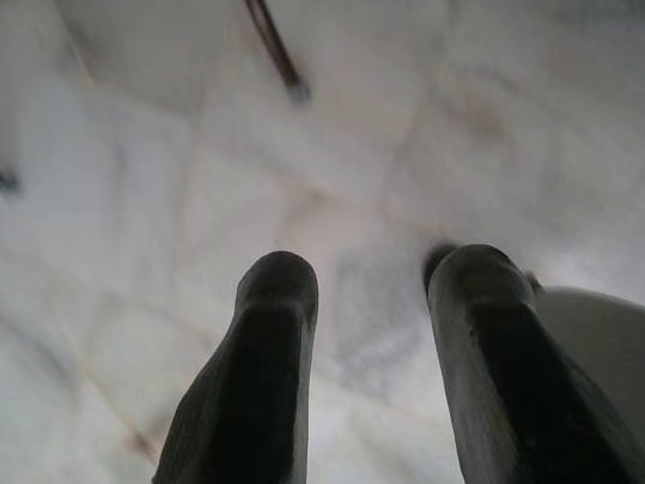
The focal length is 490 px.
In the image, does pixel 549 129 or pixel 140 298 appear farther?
pixel 140 298

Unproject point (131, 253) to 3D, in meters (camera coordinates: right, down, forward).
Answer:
(-0.247, 0.015, 0.641)

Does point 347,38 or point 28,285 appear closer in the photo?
point 347,38

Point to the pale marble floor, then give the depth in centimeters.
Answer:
(134,147), 62.1 centimeters

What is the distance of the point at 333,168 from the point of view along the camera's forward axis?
1.895ft

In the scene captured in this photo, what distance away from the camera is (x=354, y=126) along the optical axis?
1.861 ft

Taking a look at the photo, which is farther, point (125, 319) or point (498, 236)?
point (125, 319)

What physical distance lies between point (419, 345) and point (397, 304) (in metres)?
0.06

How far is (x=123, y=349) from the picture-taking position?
2.168ft

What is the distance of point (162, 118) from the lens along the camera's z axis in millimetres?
609

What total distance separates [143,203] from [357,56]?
31.9 cm

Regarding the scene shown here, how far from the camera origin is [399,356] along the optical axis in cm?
58.9

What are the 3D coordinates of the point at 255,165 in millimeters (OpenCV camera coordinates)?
(-80, -91, 594)

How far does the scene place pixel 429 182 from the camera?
1.837 feet

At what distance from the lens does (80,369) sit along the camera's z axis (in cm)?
67.8

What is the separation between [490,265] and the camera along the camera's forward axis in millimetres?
88

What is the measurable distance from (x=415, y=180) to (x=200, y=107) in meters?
0.27

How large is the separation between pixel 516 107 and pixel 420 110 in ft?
0.34
